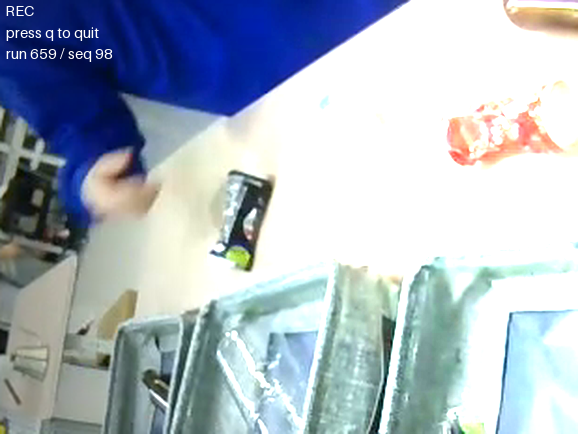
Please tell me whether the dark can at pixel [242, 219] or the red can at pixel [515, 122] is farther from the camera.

The dark can sits farther back.

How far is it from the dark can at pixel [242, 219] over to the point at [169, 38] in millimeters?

About 279 millimeters.

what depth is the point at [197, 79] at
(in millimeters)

It's 996 millimeters away.

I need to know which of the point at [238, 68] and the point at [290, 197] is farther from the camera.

The point at [238, 68] lies farther out.

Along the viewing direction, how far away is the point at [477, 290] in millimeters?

The point at [477, 290] sits about 516 millimeters away.

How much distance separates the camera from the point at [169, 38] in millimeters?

928 millimeters or so.

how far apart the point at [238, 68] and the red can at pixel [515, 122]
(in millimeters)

They're about 569 millimeters apart.

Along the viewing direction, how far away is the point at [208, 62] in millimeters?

That's 969 millimeters.

